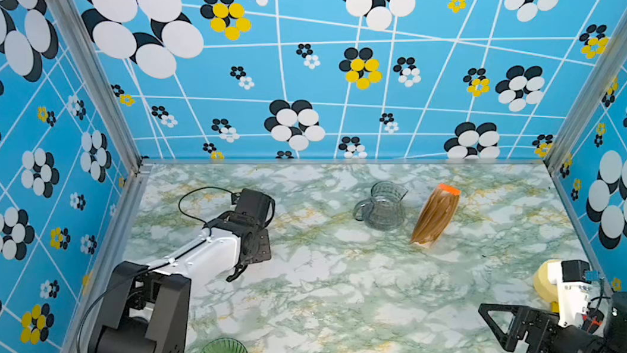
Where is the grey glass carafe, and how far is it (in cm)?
(384, 210), 103.6 cm
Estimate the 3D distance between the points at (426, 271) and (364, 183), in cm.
29.8
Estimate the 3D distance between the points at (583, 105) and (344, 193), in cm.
63.0
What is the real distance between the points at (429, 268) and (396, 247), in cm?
9.2
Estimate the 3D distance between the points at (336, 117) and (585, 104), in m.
0.62
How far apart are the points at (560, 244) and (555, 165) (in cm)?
29.5
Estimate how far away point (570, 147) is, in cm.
118.6
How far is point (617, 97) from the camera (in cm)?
101.2
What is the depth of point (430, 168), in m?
1.21
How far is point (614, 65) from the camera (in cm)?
99.1
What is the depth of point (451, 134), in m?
1.21
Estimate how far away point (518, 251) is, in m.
1.04
